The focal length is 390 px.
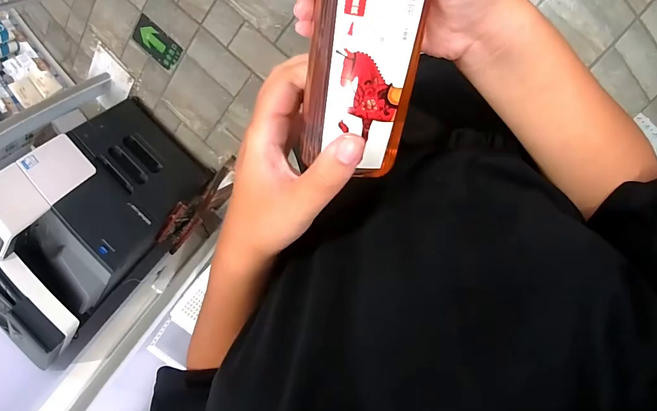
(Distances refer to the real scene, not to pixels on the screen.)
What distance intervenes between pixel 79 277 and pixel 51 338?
30.8 cm

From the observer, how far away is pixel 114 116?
1466 millimetres

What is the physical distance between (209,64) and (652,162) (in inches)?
62.81

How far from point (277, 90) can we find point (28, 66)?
2194 mm

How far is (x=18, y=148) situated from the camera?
1.618 metres

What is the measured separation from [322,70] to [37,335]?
1365mm

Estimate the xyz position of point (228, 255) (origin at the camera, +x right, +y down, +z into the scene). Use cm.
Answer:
(-7.4, 3.9, 28.6)

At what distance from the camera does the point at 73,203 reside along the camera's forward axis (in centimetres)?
123.9

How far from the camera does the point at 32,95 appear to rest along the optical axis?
1.518 m

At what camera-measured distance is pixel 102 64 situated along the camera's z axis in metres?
1.623

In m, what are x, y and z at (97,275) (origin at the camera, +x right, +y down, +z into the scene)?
(-0.846, 0.300, 1.260)

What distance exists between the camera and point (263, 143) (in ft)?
0.814

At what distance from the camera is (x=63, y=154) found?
1265mm

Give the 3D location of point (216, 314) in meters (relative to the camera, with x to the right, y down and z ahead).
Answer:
(-0.094, 0.096, 0.319)

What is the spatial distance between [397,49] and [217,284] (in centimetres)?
23.0

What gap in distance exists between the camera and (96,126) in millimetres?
1421

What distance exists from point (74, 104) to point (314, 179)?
207.9 centimetres

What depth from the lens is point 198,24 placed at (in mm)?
1413
